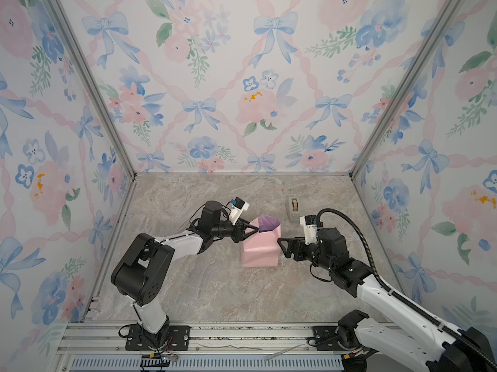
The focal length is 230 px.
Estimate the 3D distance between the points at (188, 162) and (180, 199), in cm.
21.9
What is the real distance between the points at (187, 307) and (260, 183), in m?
0.679
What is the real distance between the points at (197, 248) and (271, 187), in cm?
63.9
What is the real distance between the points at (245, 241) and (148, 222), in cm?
47.6
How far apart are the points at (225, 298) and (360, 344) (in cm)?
42.8
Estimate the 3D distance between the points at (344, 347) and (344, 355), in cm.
2.4
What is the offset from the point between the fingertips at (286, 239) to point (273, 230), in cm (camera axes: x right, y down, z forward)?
-4.5, -2.8, 2.2
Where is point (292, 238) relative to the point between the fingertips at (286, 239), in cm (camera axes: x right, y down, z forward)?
-0.5, -1.9, -9.8
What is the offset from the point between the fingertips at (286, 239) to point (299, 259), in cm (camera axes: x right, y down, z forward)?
1.5, 4.7, -9.8
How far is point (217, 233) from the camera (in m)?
0.783
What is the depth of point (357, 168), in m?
1.233
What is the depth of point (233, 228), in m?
0.803
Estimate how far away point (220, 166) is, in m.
1.252
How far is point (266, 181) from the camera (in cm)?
122.6
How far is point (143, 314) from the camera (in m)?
0.557
